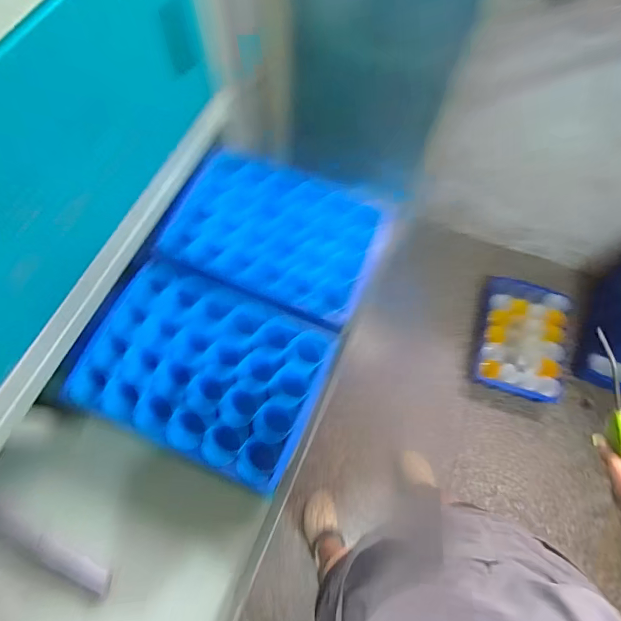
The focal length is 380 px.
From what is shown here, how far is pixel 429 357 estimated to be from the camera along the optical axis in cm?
138.9

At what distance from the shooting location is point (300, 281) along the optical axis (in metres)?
0.726

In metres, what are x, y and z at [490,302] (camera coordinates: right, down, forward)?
(0.641, -0.030, 1.358)

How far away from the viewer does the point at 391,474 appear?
1.278 metres

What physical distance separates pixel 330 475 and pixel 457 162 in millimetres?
1186

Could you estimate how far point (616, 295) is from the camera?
1.331m

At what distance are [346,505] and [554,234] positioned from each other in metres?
1.201

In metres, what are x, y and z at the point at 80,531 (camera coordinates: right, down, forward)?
(-0.470, 0.451, 0.780)

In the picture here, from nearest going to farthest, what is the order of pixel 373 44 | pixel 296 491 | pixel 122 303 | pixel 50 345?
1. pixel 50 345
2. pixel 122 303
3. pixel 373 44
4. pixel 296 491

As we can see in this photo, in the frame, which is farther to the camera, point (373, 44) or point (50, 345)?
point (373, 44)

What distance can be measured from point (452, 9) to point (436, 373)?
105.1cm

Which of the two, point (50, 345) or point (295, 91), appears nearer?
point (50, 345)

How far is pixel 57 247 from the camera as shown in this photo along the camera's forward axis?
550 mm

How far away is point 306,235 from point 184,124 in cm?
30.0

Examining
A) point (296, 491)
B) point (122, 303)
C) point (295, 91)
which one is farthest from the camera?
point (296, 491)

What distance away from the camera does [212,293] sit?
2.323 ft

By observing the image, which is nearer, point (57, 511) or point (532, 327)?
point (57, 511)

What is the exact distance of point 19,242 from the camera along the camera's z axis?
50.3cm

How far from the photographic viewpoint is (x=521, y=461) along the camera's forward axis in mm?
1249

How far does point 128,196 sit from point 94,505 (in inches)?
25.09

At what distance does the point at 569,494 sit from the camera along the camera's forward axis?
1.210 metres

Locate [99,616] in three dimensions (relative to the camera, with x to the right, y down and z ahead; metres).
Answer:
(-0.360, 0.522, 0.651)

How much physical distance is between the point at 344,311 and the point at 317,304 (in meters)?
0.052
